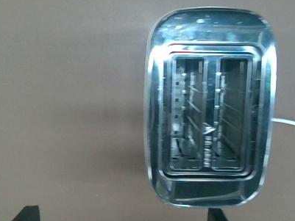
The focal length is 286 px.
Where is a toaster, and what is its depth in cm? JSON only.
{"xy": [210, 125], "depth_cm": 34.7}
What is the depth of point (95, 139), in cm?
54.0
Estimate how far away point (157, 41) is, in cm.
33.4
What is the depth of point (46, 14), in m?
0.504
